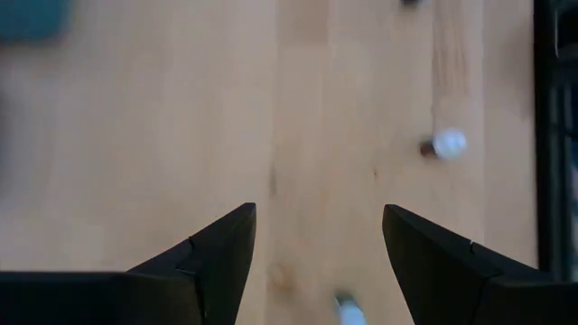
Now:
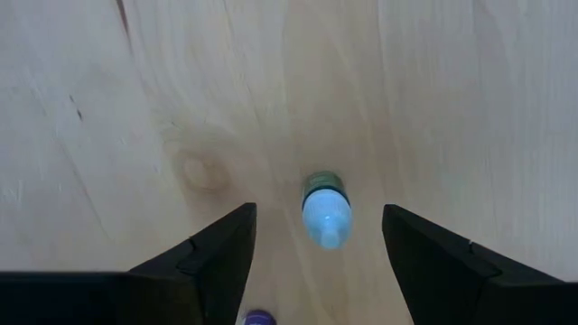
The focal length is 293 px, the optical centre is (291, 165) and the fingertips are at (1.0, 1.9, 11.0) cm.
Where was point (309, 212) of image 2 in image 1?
[343, 312]
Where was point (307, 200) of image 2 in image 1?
[342, 306]
